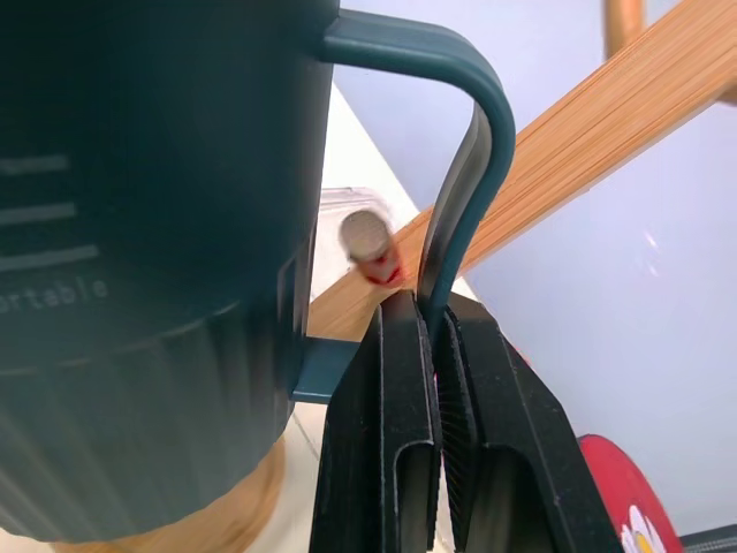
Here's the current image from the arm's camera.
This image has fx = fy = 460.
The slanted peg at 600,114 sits 0.114 m from the camera.
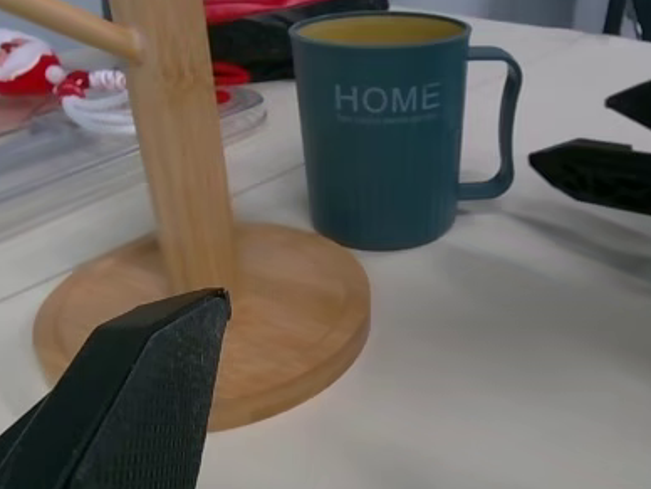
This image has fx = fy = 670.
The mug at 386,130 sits 0.282 m from the camera.
